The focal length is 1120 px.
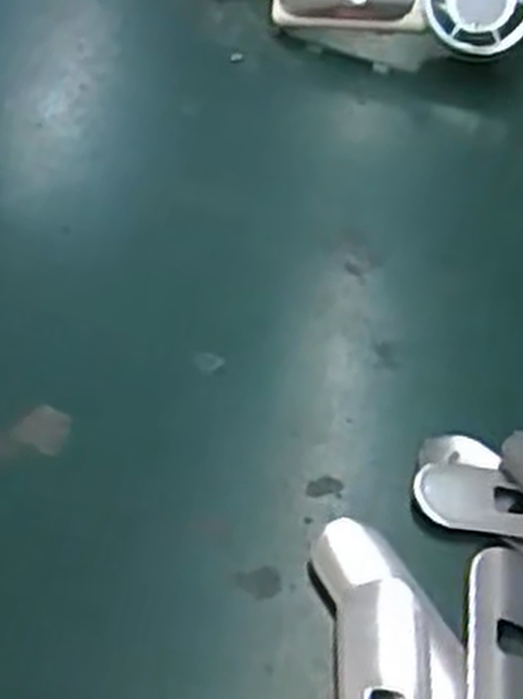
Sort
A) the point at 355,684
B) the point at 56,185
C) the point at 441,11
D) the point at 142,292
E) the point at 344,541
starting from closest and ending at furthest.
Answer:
the point at 355,684 → the point at 344,541 → the point at 142,292 → the point at 56,185 → the point at 441,11

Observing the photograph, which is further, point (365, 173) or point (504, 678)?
point (365, 173)

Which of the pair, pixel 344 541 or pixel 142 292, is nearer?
pixel 344 541

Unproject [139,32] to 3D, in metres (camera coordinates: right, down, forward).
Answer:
(-0.046, -0.118, 0.410)

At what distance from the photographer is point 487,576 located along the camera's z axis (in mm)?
258

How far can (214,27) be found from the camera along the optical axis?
0.420 meters

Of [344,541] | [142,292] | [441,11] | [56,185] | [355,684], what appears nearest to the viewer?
[355,684]

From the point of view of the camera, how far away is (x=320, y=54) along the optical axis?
41.6 cm

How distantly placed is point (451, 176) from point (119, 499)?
16.9cm

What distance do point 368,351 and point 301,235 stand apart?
4.9cm

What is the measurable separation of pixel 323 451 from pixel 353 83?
0.588ft

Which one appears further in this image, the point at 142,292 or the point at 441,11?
the point at 441,11

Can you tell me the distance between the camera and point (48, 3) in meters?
0.420

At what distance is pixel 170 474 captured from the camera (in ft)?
0.901

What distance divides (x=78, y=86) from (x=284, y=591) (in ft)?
0.682

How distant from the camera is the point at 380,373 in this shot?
30.1cm

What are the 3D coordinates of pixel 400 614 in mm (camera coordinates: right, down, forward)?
(29, 56, 246)

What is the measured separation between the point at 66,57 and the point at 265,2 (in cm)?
8.6

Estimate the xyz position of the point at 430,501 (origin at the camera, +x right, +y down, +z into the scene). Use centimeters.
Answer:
(4.0, 3.6, 27.1)

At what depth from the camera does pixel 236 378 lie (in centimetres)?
29.8

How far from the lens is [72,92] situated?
383 mm

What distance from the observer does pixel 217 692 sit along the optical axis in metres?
0.237

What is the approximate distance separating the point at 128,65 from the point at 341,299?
0.135m
